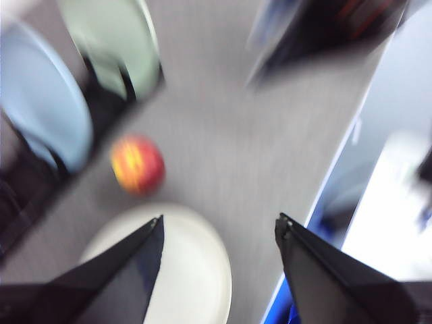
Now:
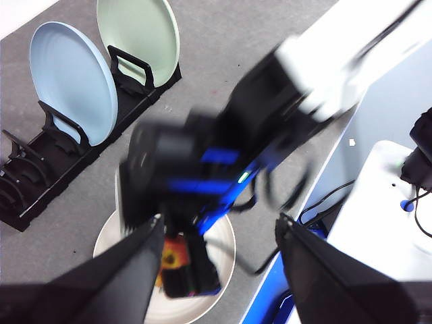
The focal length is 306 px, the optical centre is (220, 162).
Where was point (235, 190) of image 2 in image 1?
moved
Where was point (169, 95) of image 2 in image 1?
[154, 109]
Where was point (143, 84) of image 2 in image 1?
[124, 99]
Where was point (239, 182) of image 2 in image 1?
moved
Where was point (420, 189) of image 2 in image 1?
out of view
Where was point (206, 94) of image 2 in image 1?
[195, 102]
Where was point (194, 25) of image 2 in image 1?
[177, 27]
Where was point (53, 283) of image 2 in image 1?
on the gripper
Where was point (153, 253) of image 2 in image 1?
on the gripper
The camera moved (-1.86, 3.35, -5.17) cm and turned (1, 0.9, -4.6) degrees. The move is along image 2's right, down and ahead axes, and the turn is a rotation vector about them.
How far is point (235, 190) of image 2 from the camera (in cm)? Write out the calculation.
Same point in image 1: it moved, so can't triangulate
Estimated depth ≈ 24.8 cm
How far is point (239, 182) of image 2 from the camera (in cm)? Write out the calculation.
Same point in image 1: it moved, so can't triangulate
Estimated depth ≈ 24.1 cm
